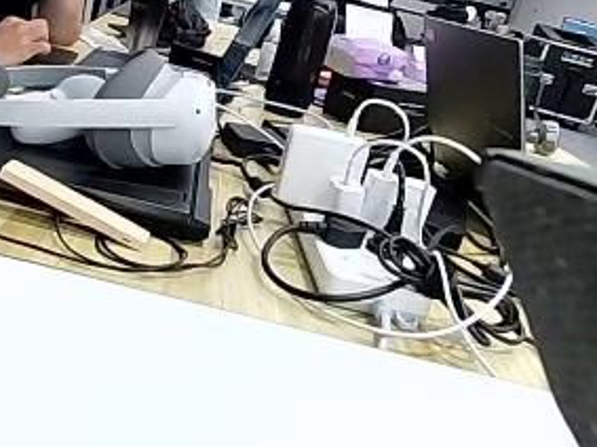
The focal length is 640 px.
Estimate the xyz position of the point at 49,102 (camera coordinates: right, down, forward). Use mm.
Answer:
(-216, -105, 524)

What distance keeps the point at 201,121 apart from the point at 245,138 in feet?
0.975

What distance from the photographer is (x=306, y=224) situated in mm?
584

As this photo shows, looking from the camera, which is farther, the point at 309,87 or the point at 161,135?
the point at 309,87

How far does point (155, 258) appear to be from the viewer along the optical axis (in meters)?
0.502

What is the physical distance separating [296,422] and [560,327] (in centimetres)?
30.9

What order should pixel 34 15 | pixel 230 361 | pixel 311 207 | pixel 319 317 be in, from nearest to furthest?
1. pixel 230 361
2. pixel 319 317
3. pixel 311 207
4. pixel 34 15

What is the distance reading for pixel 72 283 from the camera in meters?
0.420

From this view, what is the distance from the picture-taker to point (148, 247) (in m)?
0.518

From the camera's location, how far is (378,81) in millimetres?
1213

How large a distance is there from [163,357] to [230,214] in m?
0.249

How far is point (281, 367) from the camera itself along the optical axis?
415mm

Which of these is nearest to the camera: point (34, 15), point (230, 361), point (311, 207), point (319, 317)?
point (230, 361)

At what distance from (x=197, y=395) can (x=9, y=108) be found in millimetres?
315

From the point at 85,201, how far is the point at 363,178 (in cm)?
26.0

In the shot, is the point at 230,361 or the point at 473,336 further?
the point at 473,336

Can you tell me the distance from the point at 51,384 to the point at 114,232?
0.613 ft

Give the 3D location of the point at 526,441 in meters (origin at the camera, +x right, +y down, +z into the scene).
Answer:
(0.133, 0.128, 0.433)

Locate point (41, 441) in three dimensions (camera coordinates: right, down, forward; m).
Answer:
(-0.119, 0.101, 0.295)

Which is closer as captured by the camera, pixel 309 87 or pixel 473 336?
pixel 473 336

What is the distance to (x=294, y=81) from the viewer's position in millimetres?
1140

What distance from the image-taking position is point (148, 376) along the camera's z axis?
36.4 centimetres

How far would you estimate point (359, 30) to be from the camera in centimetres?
122.3
